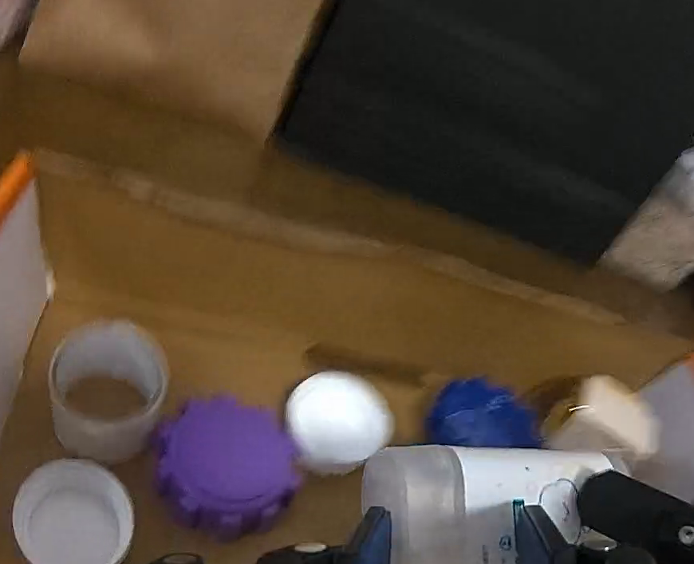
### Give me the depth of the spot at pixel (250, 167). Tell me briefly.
From where the picture was taken, the spot at pixel (250, 167) is about 368 millimetres away.

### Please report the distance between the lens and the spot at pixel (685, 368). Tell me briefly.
In camera coordinates, the spot at pixel (685, 368) has a depth of 277 millimetres.

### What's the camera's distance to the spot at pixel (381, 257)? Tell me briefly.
From the lens, the spot at pixel (381, 257) is about 237 millimetres away.

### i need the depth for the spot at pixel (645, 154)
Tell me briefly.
From the lens, the spot at pixel (645, 154) is about 371 millimetres away.

